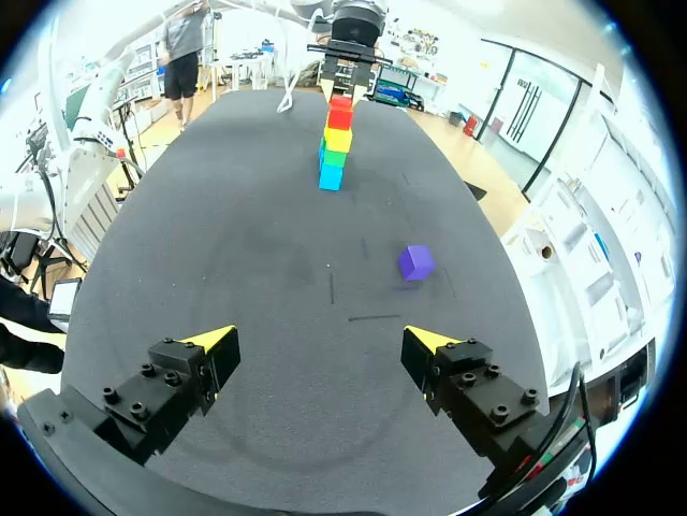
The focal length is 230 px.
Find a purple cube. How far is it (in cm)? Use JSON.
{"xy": [415, 260], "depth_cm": 24.2}
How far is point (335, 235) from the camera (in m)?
0.28
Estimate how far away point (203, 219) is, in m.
0.26
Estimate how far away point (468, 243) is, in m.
0.31
